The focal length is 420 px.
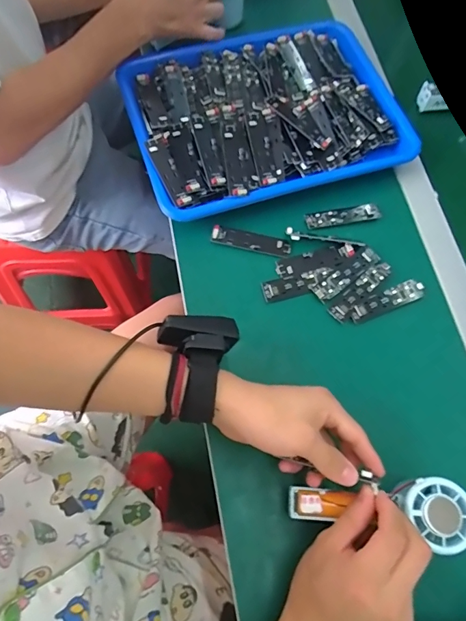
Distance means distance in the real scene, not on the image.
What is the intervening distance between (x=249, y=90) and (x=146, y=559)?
0.617m

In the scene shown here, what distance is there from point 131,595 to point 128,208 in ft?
1.846

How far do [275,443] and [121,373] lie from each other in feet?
0.455

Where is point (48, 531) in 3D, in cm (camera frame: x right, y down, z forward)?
(-18.0, 21.5, 40.9)

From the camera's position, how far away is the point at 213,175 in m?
0.482

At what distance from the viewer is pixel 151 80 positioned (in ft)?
1.789

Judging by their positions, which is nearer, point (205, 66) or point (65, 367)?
point (65, 367)

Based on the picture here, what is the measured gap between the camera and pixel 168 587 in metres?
0.520

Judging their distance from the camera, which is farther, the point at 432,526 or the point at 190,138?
the point at 190,138

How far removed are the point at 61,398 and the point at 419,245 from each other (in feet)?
1.434

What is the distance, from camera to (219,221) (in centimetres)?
48.8

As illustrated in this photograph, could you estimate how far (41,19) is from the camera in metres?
0.636

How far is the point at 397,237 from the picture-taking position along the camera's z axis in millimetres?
516

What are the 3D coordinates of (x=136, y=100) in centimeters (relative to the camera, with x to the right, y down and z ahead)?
(-12.4, -27.0, 53.9)

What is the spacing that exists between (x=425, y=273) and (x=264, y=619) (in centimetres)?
39.4

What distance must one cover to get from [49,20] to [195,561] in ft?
2.670

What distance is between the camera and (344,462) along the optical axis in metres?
0.349

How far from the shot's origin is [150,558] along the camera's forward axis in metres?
0.541

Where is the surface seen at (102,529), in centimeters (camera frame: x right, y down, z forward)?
(-15.9, 26.6, 50.9)

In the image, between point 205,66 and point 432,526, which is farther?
point 205,66

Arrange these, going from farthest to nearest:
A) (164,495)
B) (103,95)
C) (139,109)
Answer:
1. (164,495)
2. (103,95)
3. (139,109)

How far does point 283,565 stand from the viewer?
0.379 metres

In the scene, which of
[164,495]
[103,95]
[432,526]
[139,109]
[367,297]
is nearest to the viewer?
[432,526]
